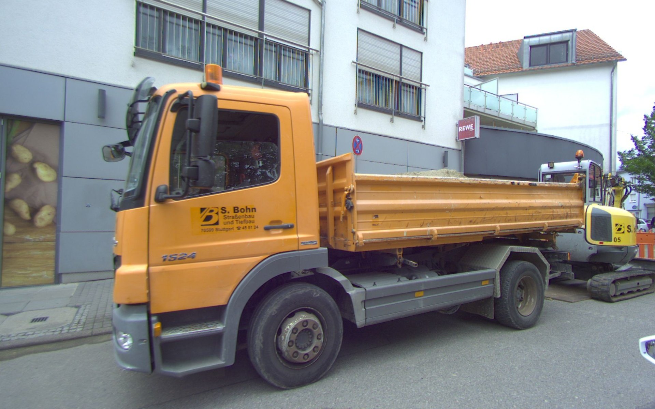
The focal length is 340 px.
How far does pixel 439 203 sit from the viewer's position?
3630 millimetres

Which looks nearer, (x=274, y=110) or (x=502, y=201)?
(x=274, y=110)

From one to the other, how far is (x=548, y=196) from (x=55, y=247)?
821 centimetres

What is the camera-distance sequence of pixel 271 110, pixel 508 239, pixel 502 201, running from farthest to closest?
1. pixel 508 239
2. pixel 502 201
3. pixel 271 110

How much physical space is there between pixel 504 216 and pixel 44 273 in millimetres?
7638

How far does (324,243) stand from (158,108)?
1960 mm

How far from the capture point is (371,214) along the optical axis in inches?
128

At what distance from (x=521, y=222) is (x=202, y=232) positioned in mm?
3929

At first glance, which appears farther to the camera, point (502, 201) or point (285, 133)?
point (502, 201)

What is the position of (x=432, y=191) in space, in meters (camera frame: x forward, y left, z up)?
(3.62, -1.11, 0.16)

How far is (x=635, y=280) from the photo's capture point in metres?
6.57

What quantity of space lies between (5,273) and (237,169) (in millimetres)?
4685

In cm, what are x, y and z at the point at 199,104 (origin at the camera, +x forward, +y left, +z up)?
(230, 89, 68)

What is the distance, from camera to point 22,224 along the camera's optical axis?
588 centimetres

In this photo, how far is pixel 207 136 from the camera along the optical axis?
240 centimetres

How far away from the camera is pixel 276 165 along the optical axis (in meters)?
2.85

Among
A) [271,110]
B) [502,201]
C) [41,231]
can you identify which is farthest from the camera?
[41,231]

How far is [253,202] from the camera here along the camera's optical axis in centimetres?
274

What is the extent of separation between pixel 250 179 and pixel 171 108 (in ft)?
4.60

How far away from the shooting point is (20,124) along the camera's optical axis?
5847mm

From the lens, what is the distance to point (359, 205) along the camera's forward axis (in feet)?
10.3

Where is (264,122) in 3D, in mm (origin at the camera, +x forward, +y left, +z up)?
(3803, 740, 920)

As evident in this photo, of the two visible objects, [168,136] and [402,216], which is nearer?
[168,136]
